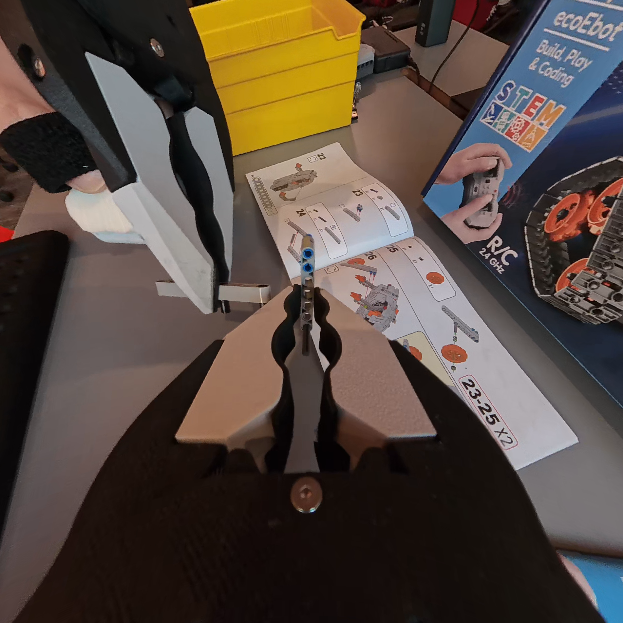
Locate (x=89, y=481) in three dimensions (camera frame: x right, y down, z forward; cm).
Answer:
(-14.9, 11.4, 17.7)

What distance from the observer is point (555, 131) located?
0.153 metres

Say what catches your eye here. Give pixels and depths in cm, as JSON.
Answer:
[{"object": "yellow bin", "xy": [283, 74], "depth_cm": 28.8}, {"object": "grey table", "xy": [99, 353], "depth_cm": 22.6}, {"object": "blue kit box", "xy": [541, 166], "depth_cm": 16.1}, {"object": "open instruction booklet", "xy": [354, 268], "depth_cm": 22.9}]

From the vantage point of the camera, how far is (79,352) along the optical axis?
0.749 ft

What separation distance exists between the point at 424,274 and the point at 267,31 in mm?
458

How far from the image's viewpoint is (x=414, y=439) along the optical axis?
0.064 meters

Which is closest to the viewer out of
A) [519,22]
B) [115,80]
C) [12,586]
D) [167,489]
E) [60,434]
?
[167,489]

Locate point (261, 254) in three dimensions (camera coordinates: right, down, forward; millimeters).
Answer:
(-50, -57, 262)

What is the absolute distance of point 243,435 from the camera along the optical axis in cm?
6.5

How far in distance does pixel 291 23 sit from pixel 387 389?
559mm

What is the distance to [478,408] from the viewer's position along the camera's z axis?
172 mm

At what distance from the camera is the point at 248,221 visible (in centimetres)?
28.8

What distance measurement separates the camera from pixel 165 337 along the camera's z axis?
0.744ft

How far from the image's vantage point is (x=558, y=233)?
158 millimetres

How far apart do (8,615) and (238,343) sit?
0.220m

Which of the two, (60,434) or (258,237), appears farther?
(258,237)

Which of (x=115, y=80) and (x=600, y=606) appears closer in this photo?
(x=115, y=80)

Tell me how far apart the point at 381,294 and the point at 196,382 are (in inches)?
6.56
